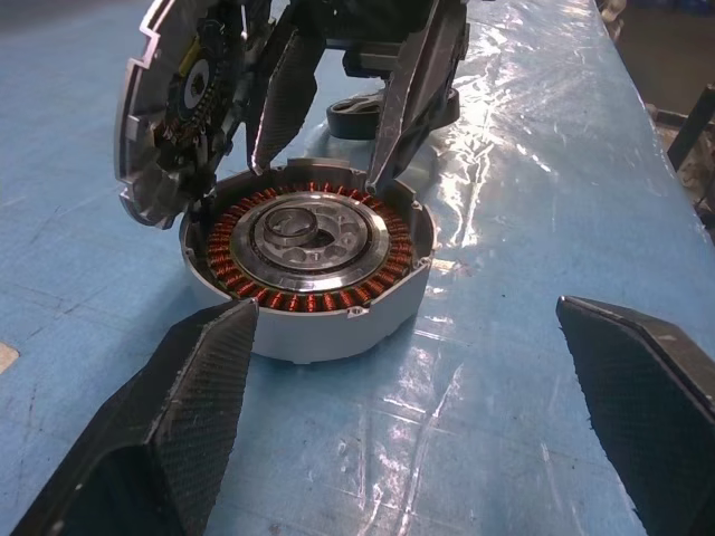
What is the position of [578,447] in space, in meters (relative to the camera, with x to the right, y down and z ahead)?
(0.069, 0.055, 0.137)

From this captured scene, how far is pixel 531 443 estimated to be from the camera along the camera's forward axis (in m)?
0.137

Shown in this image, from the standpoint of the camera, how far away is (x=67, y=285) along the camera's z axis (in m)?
0.180

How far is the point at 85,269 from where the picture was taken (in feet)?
0.615

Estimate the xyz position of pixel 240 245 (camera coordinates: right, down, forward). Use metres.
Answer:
(-0.044, -0.010, 0.162)

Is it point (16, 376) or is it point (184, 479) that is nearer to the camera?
point (184, 479)

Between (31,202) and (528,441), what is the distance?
25.5 centimetres

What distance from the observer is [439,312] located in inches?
6.94

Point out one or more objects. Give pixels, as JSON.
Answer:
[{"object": "lid", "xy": [167, 105]}]

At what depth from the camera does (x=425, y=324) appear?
0.564ft

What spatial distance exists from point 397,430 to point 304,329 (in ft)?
0.143

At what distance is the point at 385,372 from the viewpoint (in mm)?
155

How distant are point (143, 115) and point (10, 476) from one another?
4.38 inches

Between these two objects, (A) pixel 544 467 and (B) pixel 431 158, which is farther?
(B) pixel 431 158

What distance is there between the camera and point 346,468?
130mm

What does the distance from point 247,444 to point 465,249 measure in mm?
127

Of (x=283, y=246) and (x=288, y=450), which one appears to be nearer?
(x=288, y=450)

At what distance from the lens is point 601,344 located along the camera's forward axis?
3.27 inches
